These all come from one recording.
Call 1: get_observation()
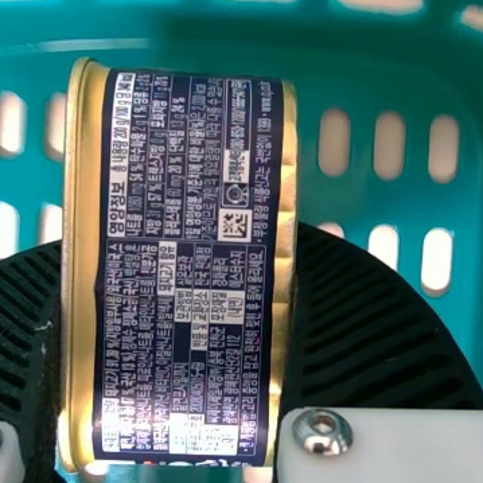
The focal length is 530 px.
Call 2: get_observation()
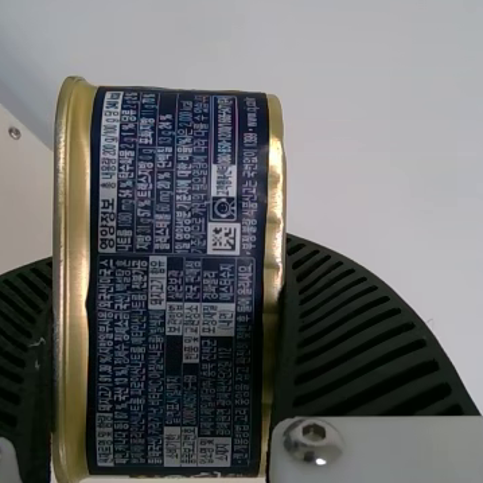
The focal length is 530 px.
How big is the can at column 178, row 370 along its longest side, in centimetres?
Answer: 8.0 cm
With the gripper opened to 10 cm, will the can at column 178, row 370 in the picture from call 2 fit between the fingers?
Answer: yep
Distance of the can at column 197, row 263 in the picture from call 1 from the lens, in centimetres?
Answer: 10.8 cm
